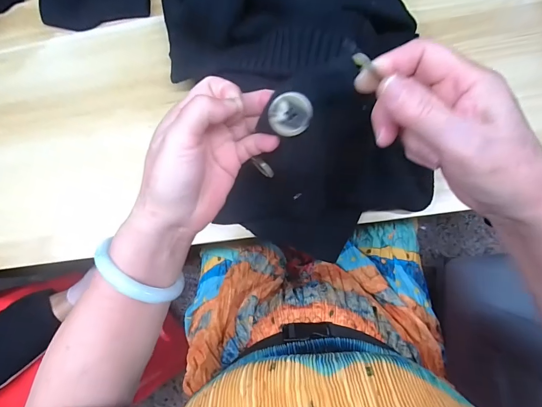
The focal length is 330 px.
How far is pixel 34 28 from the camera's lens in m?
0.474

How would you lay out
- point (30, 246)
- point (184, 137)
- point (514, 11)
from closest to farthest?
point (184, 137)
point (514, 11)
point (30, 246)

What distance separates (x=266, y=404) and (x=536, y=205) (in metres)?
0.197

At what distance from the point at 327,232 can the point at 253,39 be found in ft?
0.701

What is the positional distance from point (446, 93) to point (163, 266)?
21.3 cm

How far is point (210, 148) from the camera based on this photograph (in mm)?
245

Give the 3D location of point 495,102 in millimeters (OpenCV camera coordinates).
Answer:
(114, -51, 171)

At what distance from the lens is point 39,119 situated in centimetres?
47.3

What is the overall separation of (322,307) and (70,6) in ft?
1.707

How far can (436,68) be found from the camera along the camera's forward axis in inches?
7.21

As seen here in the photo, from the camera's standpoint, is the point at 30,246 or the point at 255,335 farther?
the point at 30,246

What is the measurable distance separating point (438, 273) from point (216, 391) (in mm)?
859

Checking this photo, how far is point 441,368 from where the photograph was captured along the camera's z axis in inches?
16.54

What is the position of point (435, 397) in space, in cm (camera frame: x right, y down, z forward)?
(10.6, 12.5, 21.4)

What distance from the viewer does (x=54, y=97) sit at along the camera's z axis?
1.547 ft

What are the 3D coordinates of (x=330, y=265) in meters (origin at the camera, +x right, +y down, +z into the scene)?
(0.094, 0.098, 0.527)

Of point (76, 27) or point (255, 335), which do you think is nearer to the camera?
point (255, 335)

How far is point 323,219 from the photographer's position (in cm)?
36.0

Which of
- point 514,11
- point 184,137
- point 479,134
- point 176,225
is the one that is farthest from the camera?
point 514,11

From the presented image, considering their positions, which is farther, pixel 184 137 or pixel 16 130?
pixel 16 130

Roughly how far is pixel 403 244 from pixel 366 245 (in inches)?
2.26

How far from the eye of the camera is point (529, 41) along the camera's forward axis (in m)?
0.390

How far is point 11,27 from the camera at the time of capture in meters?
0.479
